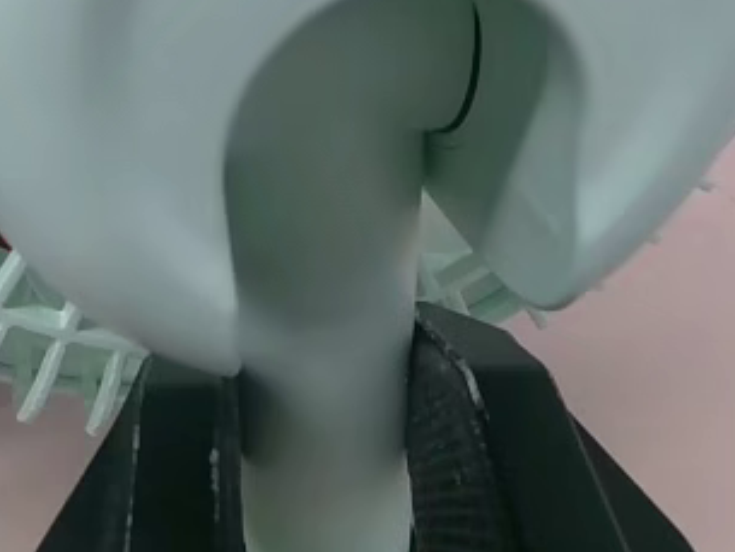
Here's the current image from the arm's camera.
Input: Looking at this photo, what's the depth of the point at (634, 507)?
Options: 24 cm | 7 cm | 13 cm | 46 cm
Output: 7 cm
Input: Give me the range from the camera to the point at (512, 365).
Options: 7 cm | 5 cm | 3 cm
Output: 7 cm
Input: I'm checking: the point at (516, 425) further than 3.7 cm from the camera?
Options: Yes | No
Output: Yes
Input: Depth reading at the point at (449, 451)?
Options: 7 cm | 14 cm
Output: 7 cm
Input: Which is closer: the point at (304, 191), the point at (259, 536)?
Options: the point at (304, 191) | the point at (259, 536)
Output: the point at (304, 191)
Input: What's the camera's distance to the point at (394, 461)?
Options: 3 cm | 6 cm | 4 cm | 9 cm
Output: 9 cm
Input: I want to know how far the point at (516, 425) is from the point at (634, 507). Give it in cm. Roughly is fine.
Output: 1 cm
